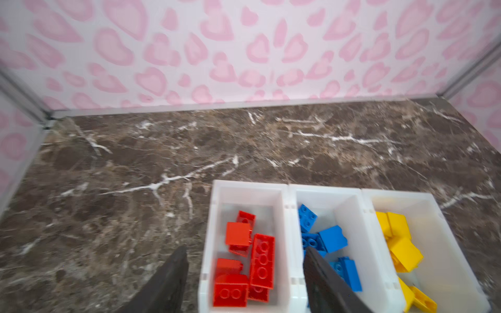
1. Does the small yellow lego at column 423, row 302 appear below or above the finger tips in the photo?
below
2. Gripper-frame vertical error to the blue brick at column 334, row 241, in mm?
down 158 millimeters
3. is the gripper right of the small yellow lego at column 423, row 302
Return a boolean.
false
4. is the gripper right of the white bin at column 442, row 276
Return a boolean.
false
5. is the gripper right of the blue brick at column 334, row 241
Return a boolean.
false
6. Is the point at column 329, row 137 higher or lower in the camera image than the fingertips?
higher
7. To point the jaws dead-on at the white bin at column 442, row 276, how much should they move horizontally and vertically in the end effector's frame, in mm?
right 297 millimeters / down 179 millimeters
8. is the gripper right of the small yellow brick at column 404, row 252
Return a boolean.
false
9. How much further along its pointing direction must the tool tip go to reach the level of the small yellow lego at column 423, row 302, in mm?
78 millimeters
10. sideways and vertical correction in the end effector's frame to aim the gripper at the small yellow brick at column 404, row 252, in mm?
right 242 millimeters / down 151 millimeters
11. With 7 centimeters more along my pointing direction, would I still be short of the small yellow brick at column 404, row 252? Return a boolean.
true
